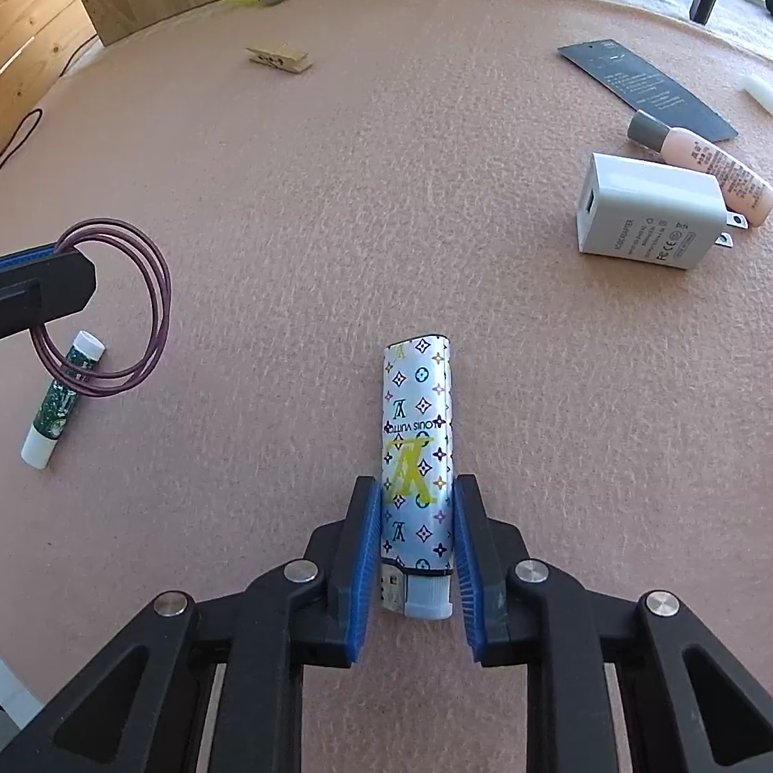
Of the two, the white charger at (647,212) and the green-white tube at (60,399), which is closest to the camera? Answer: The white charger
The patterned silver lighter at (415,445) width? Answer: 2.1 centimeters
